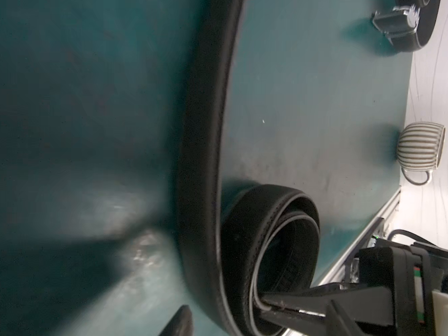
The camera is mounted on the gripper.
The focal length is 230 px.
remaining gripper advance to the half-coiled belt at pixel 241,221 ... 5 centimeters
